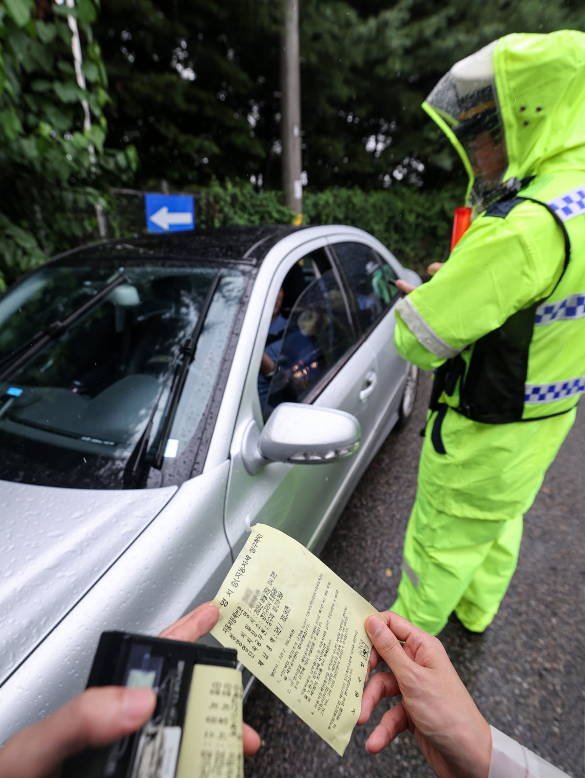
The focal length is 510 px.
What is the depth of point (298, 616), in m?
0.404
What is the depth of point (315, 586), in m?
0.422
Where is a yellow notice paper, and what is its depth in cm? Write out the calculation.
Location: (297, 632)
Opposite edges: (249, 538), (350, 736)
Size in the image = sqrt((350 - 249)^2 + (736 - 538)^2) = 222 px
Actual size ≈ 17.6 cm
Depth = focal length * actual size / size in the image = 510 * 17.6 / 222 = 40.4 cm
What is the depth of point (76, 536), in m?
0.550
